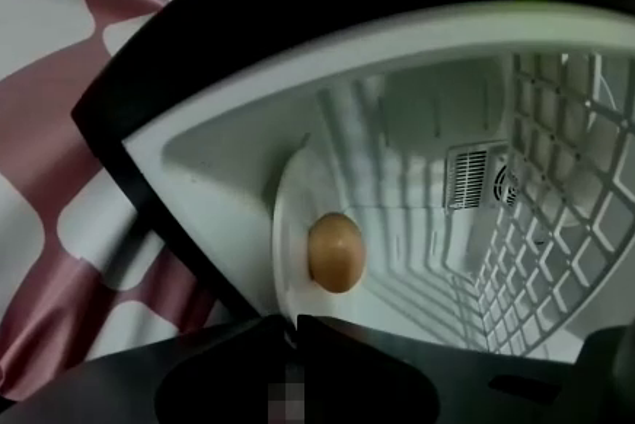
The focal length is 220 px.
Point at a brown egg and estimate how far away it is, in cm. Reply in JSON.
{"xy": [337, 252], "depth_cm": 13.4}
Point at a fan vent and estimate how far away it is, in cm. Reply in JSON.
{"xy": [472, 175], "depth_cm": 23.1}
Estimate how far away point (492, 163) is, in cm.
20.9
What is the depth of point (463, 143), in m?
0.211
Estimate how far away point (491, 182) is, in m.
0.221
